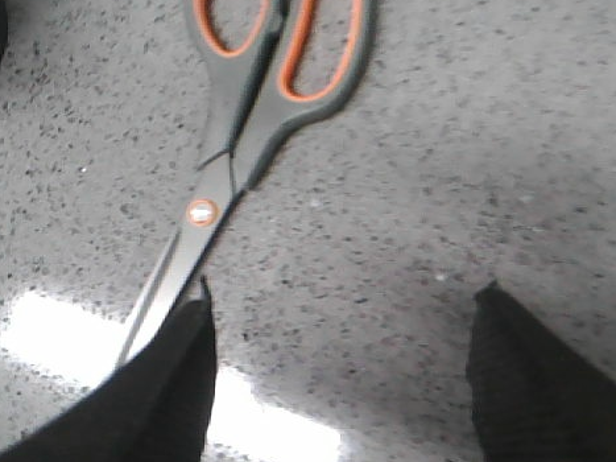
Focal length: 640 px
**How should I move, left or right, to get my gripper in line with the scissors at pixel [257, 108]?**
With respect to the fingers, the scissors at pixel [257, 108] is located on the left.

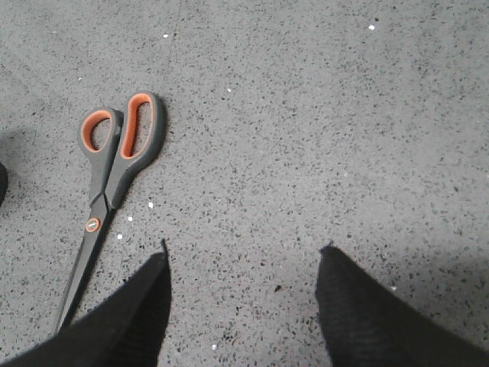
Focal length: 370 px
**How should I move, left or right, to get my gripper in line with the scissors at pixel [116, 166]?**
With respect to the fingers, the scissors at pixel [116, 166] is located on the left.

